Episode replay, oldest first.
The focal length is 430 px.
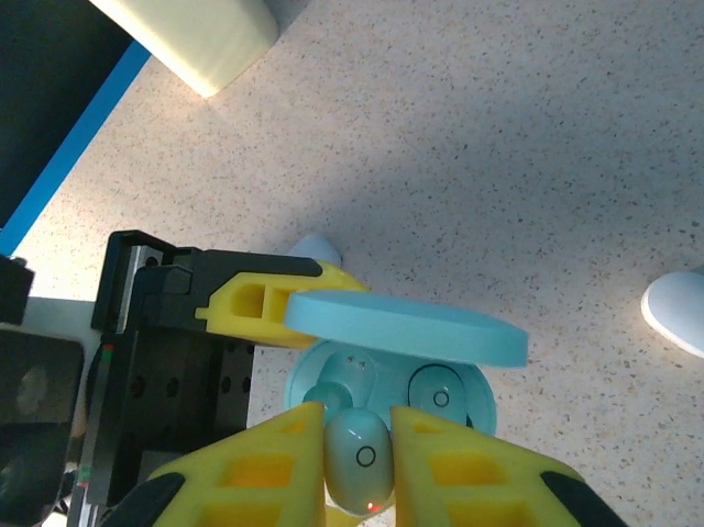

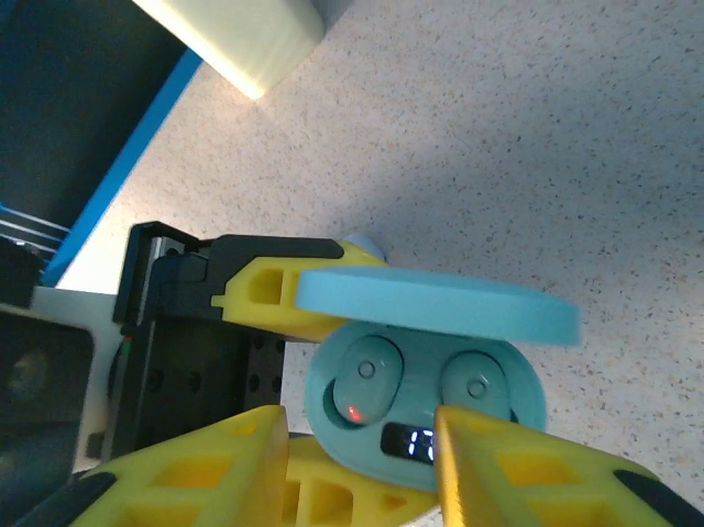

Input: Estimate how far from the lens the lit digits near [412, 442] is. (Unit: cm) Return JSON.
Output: {"answer_cm": 10.1}
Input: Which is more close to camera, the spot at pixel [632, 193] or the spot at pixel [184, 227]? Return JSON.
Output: {"answer": "spot at pixel [632, 193]"}
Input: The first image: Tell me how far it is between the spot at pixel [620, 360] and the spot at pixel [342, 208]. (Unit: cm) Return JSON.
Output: {"answer_cm": 24.3}
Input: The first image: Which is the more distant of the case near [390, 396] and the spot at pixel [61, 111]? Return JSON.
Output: {"answer": "spot at pixel [61, 111]"}
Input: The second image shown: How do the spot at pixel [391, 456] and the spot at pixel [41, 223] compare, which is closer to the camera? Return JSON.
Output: {"answer": "spot at pixel [391, 456]"}
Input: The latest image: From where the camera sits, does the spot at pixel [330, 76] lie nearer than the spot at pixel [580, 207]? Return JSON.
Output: {"answer": false}
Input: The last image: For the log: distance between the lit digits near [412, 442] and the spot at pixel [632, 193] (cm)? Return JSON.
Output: {"answer_cm": 27.0}
